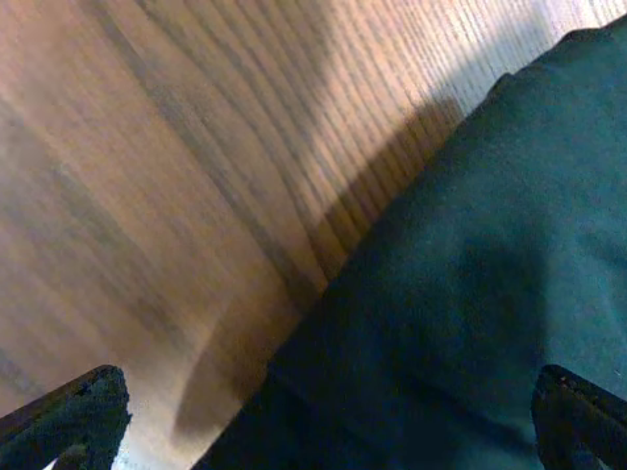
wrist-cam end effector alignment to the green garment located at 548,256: right by 6.5 cm, up by 1.4 cm
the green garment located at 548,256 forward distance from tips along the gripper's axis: 3.6 cm
